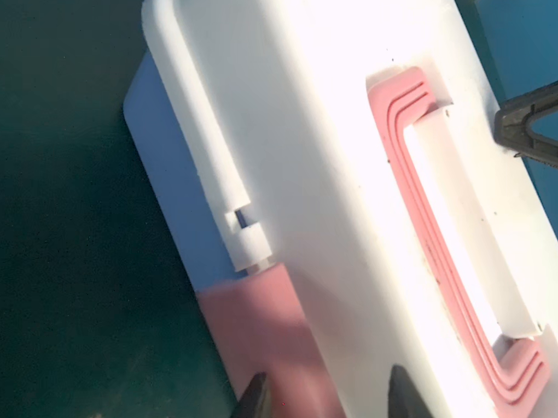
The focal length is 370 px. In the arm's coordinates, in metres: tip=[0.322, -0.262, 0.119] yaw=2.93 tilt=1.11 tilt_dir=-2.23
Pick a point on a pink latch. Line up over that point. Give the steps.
Pink latch: at (261, 339)
Spot straight below the gripper: (172, 376)
Offset right in the image ≈ 0.001 m
Offset up in the image ≈ 0.010 m
Image right, in the arm's axes = (cos(yaw), sin(yaw)) = (cos(2.93), sin(2.93)) = (-0.978, 0.210)
Image up, in the arm's axes = (-sin(yaw), cos(yaw)) = (-0.210, -0.978)
Move = offset right × image right + offset up × image up = 0.001 × (-0.978, 0.210) + 0.010 × (-0.210, -0.978) = (-0.003, -0.010) m
Target = tip + move = (0.322, -0.262) + (-0.003, -0.010) = (0.319, -0.272) m
Distance to move = √((-0.003)² + (-0.010)²) = 0.010 m
Already lined up (within 0.02 m)? 0.010 < 0.02, so yes
